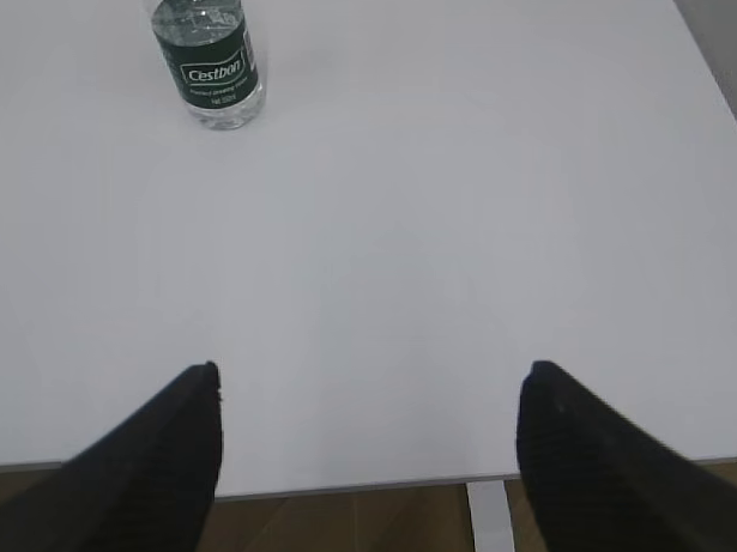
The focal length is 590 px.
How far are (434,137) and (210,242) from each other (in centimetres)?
17.7

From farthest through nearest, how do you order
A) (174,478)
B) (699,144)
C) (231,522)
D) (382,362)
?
1. (231,522)
2. (699,144)
3. (382,362)
4. (174,478)

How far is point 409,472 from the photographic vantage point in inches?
12.53

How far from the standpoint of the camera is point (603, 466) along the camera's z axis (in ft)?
0.271

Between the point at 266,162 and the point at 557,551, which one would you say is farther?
the point at 266,162

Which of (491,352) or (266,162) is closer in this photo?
(491,352)

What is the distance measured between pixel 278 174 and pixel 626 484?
14.41 inches

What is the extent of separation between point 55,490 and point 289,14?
1.595 ft

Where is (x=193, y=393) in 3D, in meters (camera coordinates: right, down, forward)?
(-0.030, 0.020, 0.103)

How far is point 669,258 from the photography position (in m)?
0.377

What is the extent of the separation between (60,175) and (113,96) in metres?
0.078

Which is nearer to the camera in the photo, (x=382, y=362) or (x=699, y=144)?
(x=382, y=362)

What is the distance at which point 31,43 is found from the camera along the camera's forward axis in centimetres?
47.9

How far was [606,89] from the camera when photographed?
1.466 feet

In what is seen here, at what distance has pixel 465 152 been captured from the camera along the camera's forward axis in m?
0.421

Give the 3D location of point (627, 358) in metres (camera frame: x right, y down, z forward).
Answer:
(0.151, 0.048, 0.346)

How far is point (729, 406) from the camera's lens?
0.332 m

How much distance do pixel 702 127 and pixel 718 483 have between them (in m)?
0.424

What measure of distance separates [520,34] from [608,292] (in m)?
0.237

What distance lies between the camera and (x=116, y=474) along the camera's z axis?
0.079 metres

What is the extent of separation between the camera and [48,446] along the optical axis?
0.329 meters

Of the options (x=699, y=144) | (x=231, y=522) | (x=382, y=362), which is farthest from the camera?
(x=231, y=522)

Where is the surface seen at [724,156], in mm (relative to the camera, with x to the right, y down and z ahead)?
(250, -84, 414)
